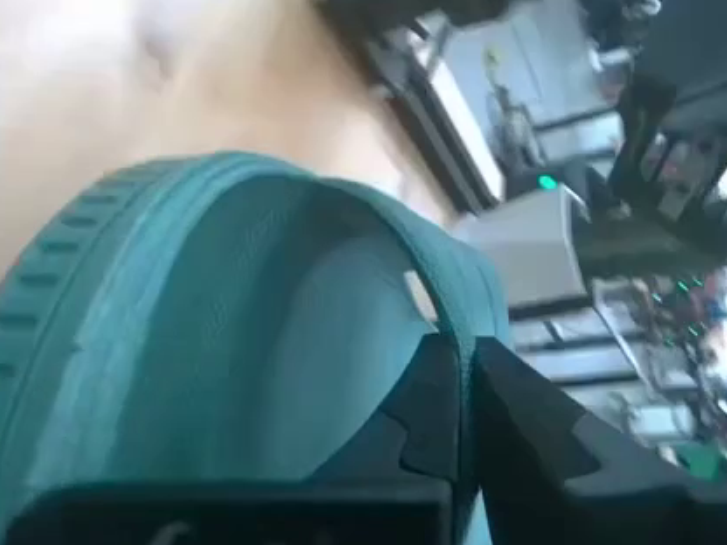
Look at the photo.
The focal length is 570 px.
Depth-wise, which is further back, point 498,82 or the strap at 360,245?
point 498,82
